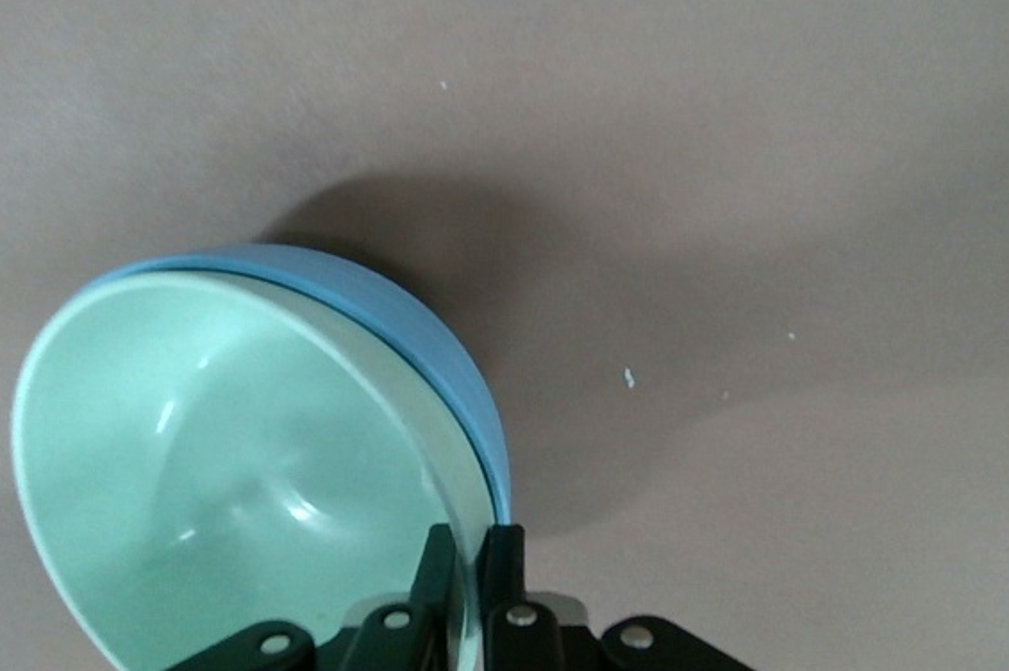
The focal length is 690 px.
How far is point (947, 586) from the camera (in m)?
0.23
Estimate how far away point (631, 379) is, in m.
0.21
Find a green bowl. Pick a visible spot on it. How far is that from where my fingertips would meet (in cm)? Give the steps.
Where the fingertips would meet: at (475, 562), depth ≈ 16.4 cm
Green bowl: at (236, 461), depth ≈ 19.5 cm
Ahead = object depth - fingertip depth = 19.5 - 16.4 = 3.1 cm
Right of the fingertips ≈ -7.0 cm
Down from the fingertips ≈ -1.7 cm
Total distance = √(ahead² + right² + down²) = √(3.1² + (-7.0)² + (-1.7)²) = 7.8 cm
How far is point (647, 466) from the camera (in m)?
0.23
